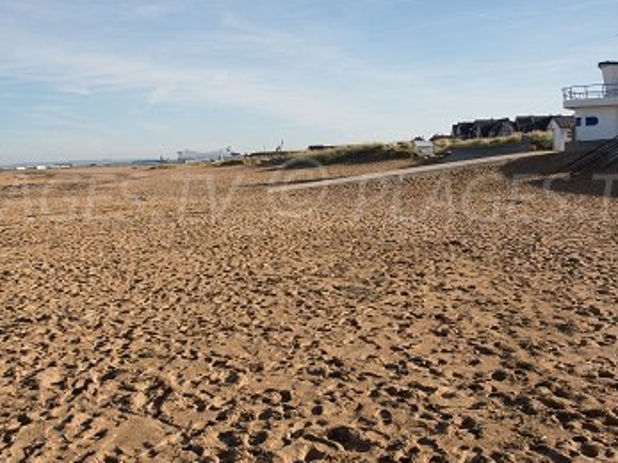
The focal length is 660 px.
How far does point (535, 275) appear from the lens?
9.71 m

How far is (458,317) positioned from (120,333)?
3.99 m

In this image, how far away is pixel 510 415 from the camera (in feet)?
16.4

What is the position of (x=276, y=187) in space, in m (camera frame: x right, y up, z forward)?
(-1.57, 2.20, 33.19)

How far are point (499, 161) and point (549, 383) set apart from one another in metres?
28.5

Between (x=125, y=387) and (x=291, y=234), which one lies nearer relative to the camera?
(x=125, y=387)

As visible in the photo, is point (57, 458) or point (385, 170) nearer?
point (57, 458)

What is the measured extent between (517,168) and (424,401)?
26.8 meters

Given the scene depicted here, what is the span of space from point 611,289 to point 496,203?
470 inches

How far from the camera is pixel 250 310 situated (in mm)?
8597

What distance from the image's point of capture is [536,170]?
98.1ft

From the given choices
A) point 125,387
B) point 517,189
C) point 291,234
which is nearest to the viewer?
point 125,387

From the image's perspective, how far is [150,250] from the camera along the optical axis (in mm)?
14309

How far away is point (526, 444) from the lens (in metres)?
4.52

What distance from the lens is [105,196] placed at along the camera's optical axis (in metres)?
33.2

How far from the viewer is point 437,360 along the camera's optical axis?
6.30 m

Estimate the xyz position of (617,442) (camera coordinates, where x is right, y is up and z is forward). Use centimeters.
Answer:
(215, -147, 445)

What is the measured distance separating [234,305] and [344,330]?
6.61 feet

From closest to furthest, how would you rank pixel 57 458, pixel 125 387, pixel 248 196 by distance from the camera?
pixel 57 458 → pixel 125 387 → pixel 248 196

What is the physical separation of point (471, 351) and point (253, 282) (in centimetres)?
462

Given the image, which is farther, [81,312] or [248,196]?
[248,196]

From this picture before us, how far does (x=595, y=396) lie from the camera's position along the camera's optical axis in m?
5.23

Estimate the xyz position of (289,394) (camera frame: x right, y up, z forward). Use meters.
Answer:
(-0.16, -1.41, 5.71)
